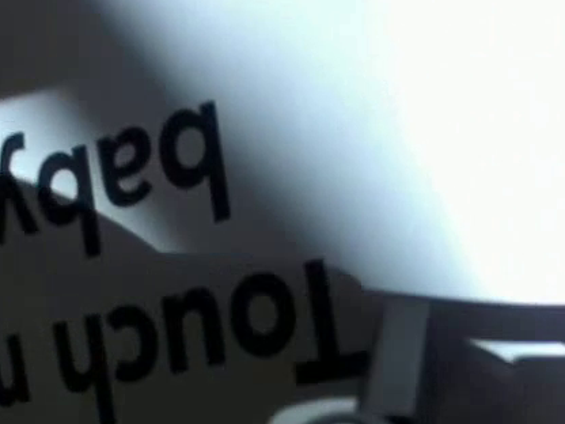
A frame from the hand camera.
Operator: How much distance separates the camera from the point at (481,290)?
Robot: 5.9 inches.
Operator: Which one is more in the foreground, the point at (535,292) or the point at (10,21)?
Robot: The point at (535,292).
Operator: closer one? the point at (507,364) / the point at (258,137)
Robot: The point at (507,364).
